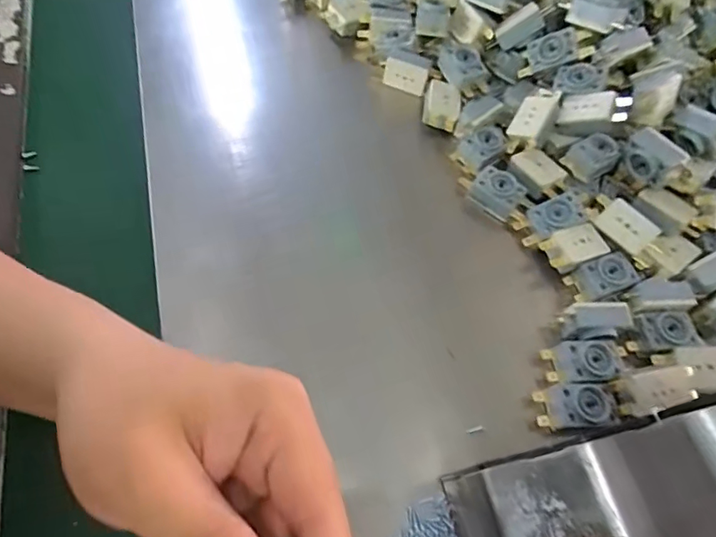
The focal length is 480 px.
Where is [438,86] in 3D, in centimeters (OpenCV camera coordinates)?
(6.9, -15.6, 41.6)

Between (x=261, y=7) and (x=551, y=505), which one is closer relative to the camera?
(x=551, y=505)

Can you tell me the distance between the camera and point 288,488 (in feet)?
0.499

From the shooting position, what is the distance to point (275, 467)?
0.154m

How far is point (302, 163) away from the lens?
567 millimetres

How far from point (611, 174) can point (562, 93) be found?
3.02 inches

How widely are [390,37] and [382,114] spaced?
70mm

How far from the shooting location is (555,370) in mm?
315

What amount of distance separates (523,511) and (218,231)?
49.4cm

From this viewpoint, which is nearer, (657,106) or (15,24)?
(657,106)

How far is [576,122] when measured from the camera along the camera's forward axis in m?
0.377

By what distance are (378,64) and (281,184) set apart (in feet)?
0.663

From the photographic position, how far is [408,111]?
0.445 m

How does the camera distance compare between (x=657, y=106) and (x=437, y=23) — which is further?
(x=437, y=23)

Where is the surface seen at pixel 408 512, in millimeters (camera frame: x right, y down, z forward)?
(28, 137, 271)

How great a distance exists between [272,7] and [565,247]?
0.369 m

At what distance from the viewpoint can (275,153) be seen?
559 millimetres

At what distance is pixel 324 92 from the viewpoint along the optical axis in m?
0.500

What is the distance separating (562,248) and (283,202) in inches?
13.98

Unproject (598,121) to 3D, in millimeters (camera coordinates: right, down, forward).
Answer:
(183, -112, 368)

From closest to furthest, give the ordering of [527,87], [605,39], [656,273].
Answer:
[656,273] < [605,39] < [527,87]

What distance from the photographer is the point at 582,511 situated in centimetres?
20.8

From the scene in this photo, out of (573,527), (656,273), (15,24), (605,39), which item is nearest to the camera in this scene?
(573,527)
